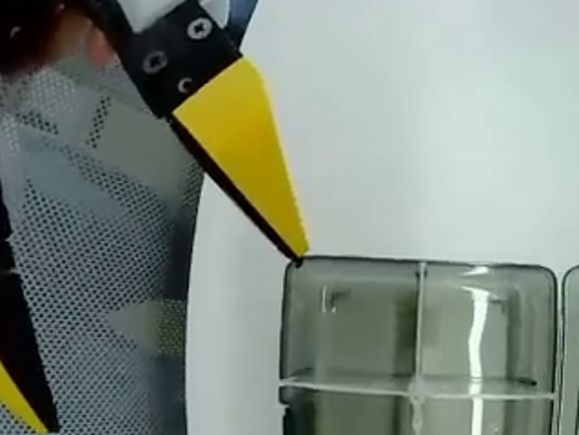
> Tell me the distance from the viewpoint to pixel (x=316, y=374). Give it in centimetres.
The depth is 18.7cm.
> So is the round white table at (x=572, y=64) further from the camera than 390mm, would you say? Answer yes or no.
no
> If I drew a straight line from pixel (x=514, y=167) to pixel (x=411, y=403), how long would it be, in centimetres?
roughly 14.5cm
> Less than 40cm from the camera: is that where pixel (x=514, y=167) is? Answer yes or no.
yes
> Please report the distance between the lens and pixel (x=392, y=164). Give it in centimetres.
The camera is 21.5cm from pixel (x=392, y=164).
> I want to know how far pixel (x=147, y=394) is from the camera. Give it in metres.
Roughly 0.229m from the viewpoint.
